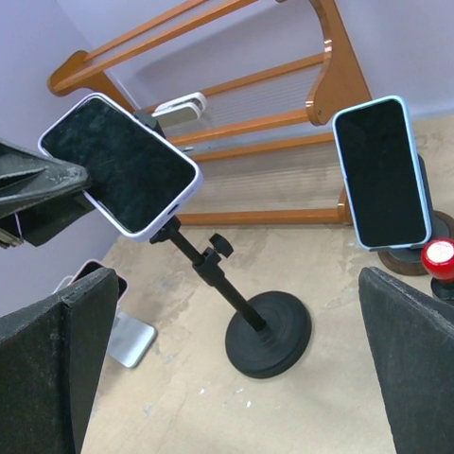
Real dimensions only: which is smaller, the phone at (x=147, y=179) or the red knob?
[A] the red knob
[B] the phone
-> A
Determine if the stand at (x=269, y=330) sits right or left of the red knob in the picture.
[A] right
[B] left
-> B
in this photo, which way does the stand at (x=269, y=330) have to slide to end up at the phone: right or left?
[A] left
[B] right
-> A
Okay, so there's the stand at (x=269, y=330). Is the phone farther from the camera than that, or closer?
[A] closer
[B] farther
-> A
